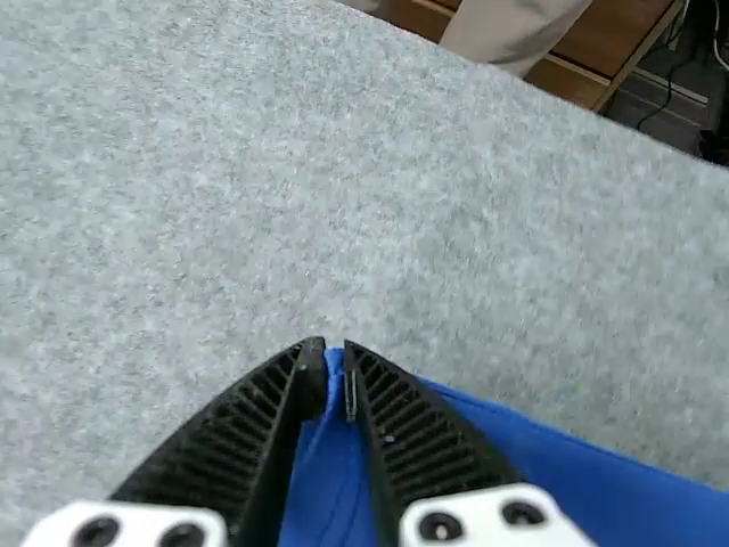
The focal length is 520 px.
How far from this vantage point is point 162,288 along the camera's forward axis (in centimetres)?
24.9

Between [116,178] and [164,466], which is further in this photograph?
[116,178]

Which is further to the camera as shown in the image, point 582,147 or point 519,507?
point 582,147

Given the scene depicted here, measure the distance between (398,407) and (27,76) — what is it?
0.293 metres

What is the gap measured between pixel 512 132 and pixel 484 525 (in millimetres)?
245

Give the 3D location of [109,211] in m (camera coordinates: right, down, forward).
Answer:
(-0.121, -0.029, 0.262)

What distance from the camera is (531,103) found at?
287mm

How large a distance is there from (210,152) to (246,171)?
0.023 m

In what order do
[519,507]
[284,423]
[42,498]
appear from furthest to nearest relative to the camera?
[42,498] > [284,423] > [519,507]

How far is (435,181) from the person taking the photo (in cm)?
26.9

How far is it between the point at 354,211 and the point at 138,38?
0.535 ft

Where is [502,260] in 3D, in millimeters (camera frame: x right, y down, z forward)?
(75, -4, 255)

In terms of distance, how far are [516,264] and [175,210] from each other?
6.78 inches

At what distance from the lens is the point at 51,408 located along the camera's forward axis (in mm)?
230

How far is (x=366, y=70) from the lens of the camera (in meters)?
0.291

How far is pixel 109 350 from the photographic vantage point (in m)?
0.239

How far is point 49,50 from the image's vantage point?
29.2 centimetres

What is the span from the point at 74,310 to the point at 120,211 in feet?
0.175

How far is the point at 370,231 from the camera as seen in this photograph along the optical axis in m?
0.259

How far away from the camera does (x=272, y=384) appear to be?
0.114 meters

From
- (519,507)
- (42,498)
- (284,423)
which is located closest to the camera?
(519,507)

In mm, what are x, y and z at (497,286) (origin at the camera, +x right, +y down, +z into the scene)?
(71, 9, 250)

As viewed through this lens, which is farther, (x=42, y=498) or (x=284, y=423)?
(x=42, y=498)
